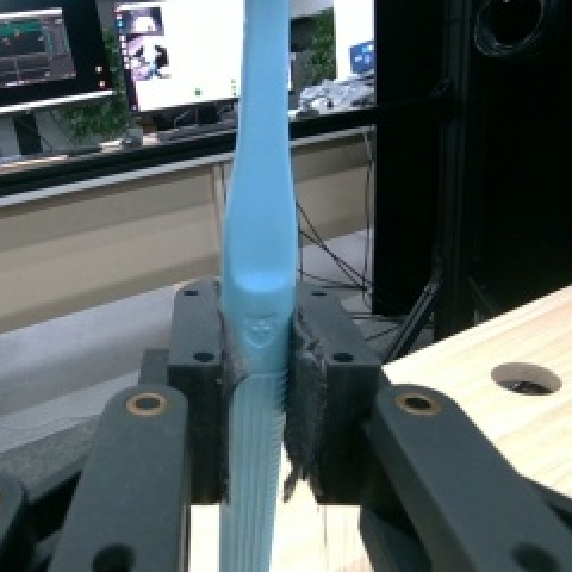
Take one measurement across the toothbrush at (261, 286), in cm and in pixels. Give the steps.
Actual size ≈ 1.2 cm
Edges: (223, 284), (294, 288)
Size in the image = sqrt((294 - 223)^2 + (288 - 284)^2) = 71 px
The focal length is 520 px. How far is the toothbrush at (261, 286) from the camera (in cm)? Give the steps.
Depth = focal length * actual size / size in the image = 520 * 1.2 / 71 = 8.8 cm
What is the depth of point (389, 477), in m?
0.066
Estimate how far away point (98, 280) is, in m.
1.566
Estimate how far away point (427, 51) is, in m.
1.265
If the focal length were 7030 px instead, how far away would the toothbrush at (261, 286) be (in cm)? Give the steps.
Depth = focal length * actual size / size in the image = 7030 * 1.2 / 71 = 118.8 cm
